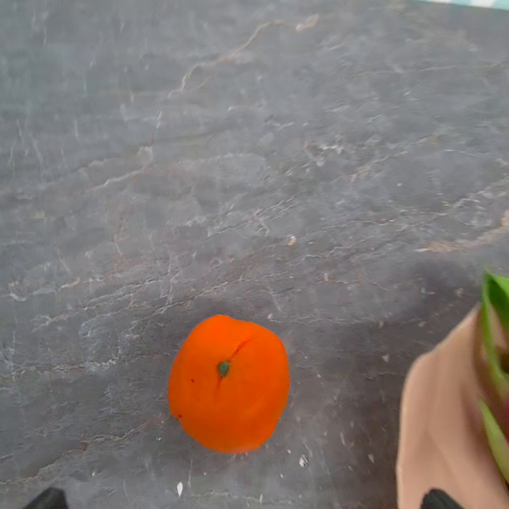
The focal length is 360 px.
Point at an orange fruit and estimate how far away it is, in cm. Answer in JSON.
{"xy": [231, 374], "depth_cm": 18.7}
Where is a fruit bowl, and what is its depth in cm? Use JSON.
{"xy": [443, 447], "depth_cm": 22.7}
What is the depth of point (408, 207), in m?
0.324
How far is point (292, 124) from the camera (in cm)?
34.7
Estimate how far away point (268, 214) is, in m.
0.306
